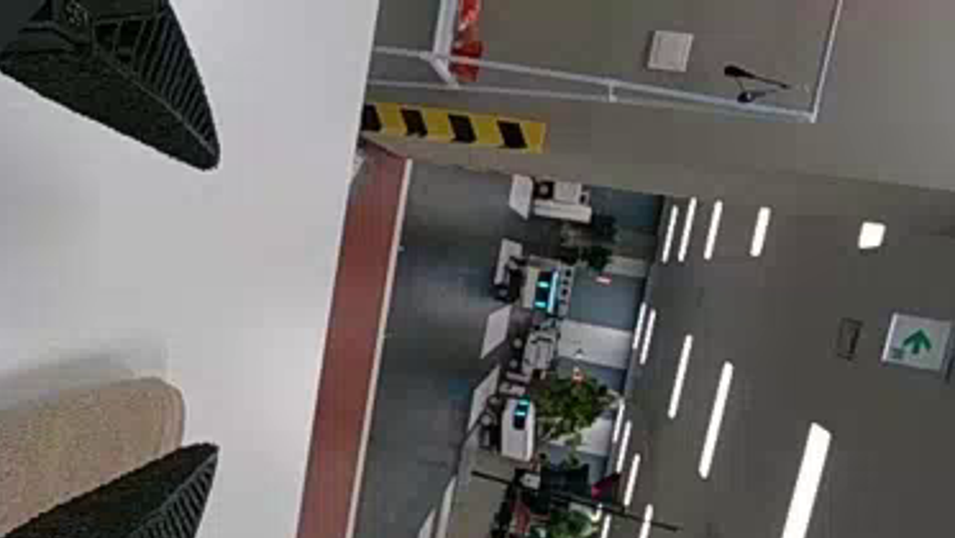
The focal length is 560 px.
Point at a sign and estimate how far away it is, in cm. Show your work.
Pixel: (917, 347)
Edge pixels: (914, 368), (924, 317)
Size in the image = √((924 − 914)² + (368 − 317)²) = 52 px
Actual size ≈ 23.0 cm
Depth = focal length × actual size / size in the image = 560 × 23.0 / 52 = 247.7 cm
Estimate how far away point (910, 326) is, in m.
2.479
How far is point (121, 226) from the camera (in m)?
0.288
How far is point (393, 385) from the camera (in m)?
3.625
